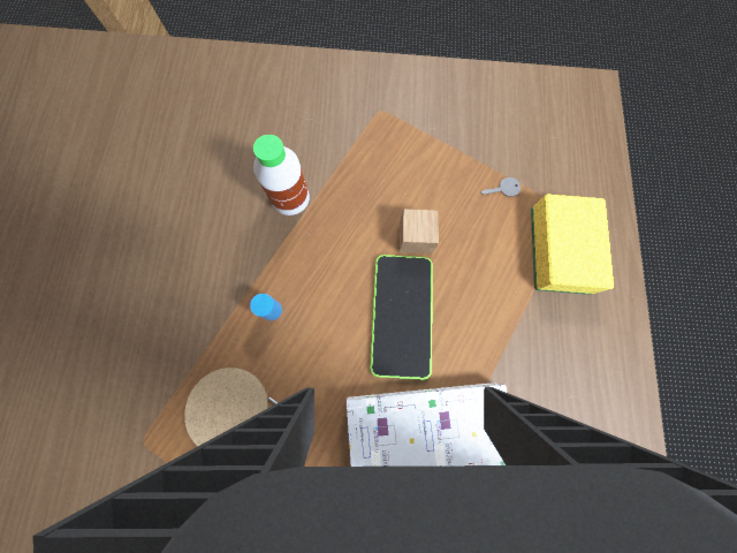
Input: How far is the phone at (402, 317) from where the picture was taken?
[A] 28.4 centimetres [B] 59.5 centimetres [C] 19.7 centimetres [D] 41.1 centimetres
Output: D
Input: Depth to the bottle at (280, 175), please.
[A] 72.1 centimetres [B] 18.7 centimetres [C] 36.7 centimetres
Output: C
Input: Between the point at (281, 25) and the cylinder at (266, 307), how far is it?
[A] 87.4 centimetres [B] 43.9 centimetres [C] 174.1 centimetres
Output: C
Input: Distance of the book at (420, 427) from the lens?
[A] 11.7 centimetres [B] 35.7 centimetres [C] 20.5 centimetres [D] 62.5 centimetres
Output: B
